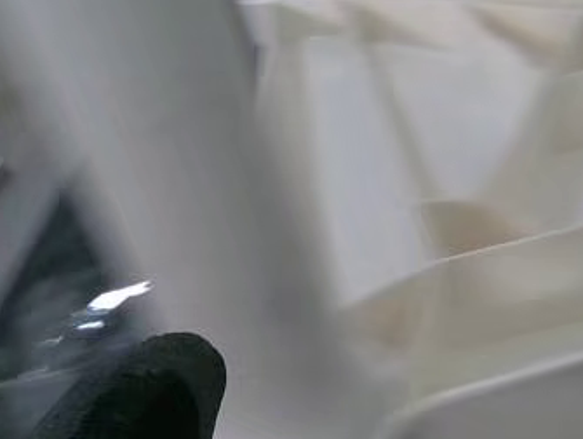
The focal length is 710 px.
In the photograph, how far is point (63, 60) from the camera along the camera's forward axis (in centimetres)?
11.6

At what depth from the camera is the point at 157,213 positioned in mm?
126

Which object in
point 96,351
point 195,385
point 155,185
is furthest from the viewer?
point 96,351

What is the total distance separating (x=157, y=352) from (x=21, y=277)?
0.289 meters

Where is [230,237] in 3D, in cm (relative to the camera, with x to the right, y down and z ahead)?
(-1.0, 0.3, 12.9)

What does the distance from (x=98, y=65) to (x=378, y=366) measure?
0.090 metres

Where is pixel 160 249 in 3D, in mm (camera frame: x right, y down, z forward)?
(-23, 6, 129)

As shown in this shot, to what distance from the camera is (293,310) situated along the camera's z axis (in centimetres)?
13.8

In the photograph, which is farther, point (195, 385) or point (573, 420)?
point (573, 420)

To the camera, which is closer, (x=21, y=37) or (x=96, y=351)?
(x=21, y=37)

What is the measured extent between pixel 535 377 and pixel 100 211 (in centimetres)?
10.3

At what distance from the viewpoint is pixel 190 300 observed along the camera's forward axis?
133 millimetres

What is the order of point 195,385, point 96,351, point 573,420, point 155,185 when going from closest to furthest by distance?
point 195,385 < point 155,185 < point 573,420 < point 96,351

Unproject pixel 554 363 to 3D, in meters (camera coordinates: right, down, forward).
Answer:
(0.062, 0.034, 0.161)

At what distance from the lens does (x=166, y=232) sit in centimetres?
12.7

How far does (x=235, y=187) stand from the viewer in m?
0.126

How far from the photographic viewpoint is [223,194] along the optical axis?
12.6cm

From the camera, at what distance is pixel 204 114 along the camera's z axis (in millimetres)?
121

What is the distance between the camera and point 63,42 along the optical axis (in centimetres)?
11.5

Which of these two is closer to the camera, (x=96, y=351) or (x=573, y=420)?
(x=573, y=420)

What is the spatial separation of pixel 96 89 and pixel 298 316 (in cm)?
5.4
